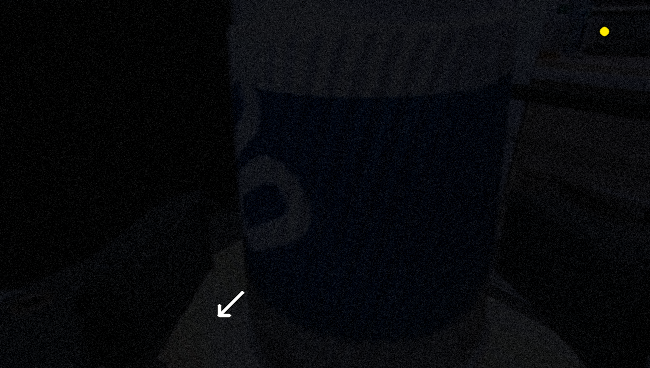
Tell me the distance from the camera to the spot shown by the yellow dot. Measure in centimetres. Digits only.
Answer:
155.8
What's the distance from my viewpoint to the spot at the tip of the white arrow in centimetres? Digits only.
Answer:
45.0
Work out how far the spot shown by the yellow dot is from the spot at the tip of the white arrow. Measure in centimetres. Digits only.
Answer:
204.0
